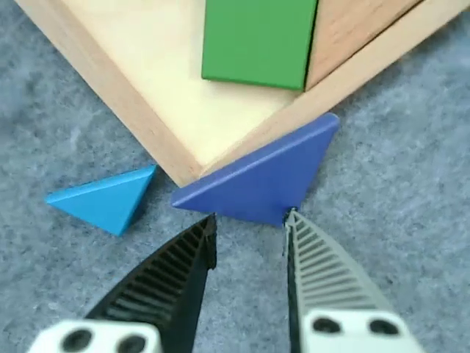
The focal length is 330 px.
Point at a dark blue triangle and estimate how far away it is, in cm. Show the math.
Pixel: (257, 180)
Opposite edges: (250, 153), (283, 216)
Size in the image = sqrt((283 - 250)**2 + (216 - 153)**2) = 71 px
Real size ~ 2.8 cm
Depth = focal length * real size / size in the image = 330 * 2.8 / 71 = 13.0 cm
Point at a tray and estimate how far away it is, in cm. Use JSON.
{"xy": [103, 74], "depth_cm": 11.9}
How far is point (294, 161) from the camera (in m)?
0.119
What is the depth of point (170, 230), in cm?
14.7
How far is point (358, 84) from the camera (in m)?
0.114
